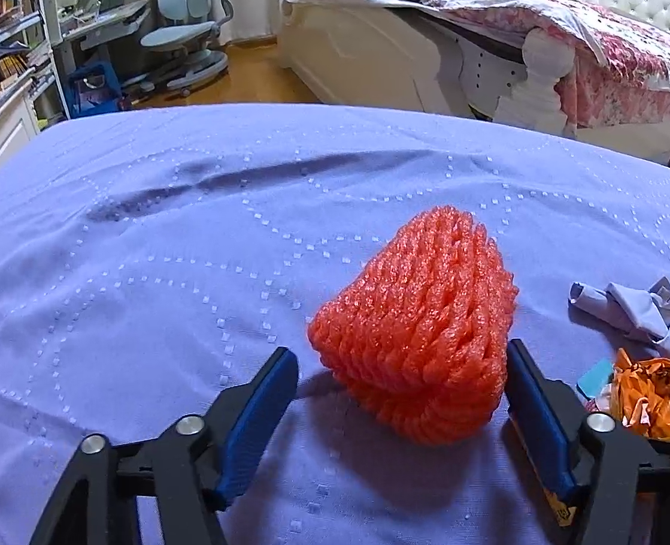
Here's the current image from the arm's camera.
depth at the point at (420, 411) (mm): 96
depth of the point at (118, 406) (mm): 129
which nearer the point at (669, 229) vs the point at (259, 419): point at (259, 419)
the point at (364, 447) z-depth (mm): 118
